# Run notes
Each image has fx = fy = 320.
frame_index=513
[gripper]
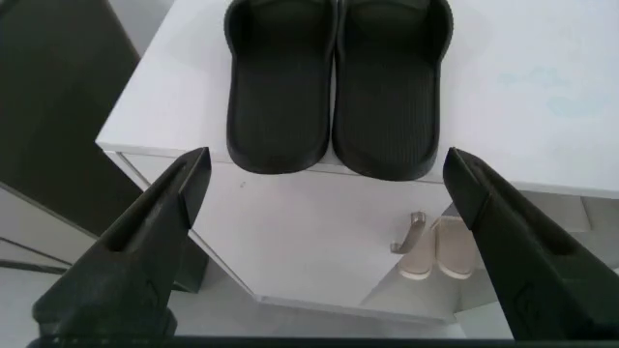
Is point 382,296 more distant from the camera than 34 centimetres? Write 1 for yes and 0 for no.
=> 1
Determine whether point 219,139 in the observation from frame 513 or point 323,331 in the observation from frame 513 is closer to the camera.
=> point 219,139 in the observation from frame 513
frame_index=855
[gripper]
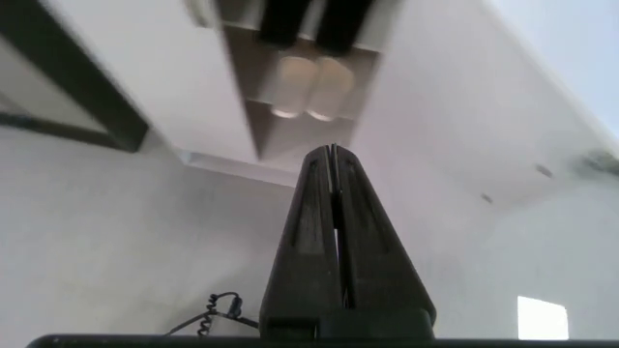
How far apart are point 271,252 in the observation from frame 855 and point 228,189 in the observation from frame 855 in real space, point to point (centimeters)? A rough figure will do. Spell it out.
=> twenty-four centimetres
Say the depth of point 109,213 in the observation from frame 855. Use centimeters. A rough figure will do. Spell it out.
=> ninety-nine centimetres
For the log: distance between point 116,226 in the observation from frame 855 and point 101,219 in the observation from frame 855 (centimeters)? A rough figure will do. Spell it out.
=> six centimetres
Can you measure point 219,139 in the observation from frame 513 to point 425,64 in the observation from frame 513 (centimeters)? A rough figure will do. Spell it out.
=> nineteen centimetres
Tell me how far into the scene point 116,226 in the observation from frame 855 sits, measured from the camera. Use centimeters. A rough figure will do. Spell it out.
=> ninety-eight centimetres
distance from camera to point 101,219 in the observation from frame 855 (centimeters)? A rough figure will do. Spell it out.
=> ninety-nine centimetres
